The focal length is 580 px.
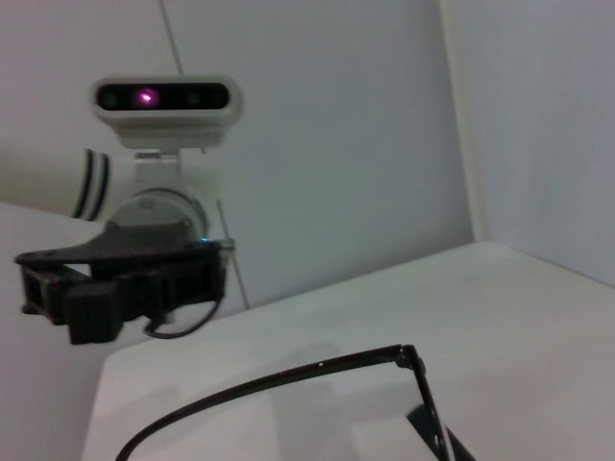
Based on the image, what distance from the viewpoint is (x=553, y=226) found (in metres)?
0.716

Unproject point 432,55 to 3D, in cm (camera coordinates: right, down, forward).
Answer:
(16.0, -23.8, 78.7)

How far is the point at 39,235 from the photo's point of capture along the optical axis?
2.256ft

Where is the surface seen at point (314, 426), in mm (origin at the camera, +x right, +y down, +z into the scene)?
(1, 174, 521)

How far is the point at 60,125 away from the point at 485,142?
21.00 inches

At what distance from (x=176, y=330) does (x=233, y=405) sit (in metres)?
0.222

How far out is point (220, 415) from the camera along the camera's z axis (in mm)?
566

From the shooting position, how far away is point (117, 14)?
0.651 meters

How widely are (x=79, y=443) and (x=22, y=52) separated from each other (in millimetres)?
487

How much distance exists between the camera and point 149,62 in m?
0.674

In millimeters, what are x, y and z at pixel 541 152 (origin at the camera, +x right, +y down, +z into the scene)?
(267, -94, 688)

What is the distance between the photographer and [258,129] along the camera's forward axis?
0.737 m

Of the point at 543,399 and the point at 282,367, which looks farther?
the point at 282,367

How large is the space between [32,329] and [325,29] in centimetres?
51.5

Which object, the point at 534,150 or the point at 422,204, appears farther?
the point at 422,204

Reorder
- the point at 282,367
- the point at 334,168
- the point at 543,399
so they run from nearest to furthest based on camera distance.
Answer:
the point at 543,399 < the point at 282,367 < the point at 334,168

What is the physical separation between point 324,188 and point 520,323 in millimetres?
305

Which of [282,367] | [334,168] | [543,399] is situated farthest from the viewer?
[334,168]

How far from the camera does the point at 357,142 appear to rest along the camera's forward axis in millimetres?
786

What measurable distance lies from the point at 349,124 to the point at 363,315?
25.4 centimetres

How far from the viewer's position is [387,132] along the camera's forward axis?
0.796 m

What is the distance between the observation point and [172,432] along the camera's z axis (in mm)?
554

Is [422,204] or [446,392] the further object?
[422,204]
